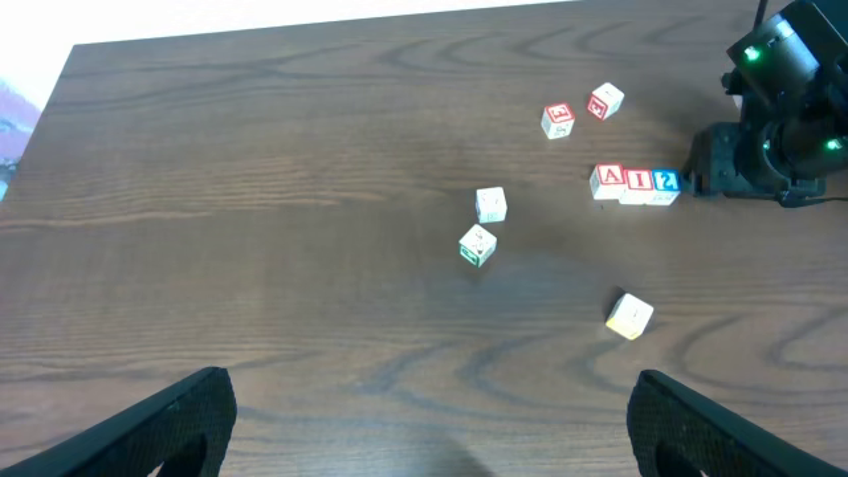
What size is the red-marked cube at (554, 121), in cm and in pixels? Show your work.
Real size ≈ 4.2 cm
Edges: (542, 126), (574, 115)
Size in pixels = sqrt((574 - 542)^2 + (126 - 115)^2) = 34 px
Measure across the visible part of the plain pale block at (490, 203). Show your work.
Real size ≈ 3.9 cm
Edges: (488, 188), (493, 222)
Size in pixels = sqrt((493 - 488)^2 + (222 - 188)^2) = 34 px
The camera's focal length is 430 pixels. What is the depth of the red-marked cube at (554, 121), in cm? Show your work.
Distance from the camera = focal length * real size / size in pixels = 430 * 4.2 / 34 = 53.1 cm
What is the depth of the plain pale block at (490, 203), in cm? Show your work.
Distance from the camera = focal length * real size / size in pixels = 430 * 3.9 / 34 = 49.3 cm
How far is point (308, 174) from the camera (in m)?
0.557
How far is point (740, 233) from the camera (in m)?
0.490
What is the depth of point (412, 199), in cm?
53.1
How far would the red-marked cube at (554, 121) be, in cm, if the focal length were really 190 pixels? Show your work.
Distance from the camera = focal length * real size / size in pixels = 190 * 4.2 / 34 = 23.5 cm
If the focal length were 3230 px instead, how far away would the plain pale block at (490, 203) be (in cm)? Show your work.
Distance from the camera = focal length * real size / size in pixels = 3230 * 3.9 / 34 = 370.5 cm
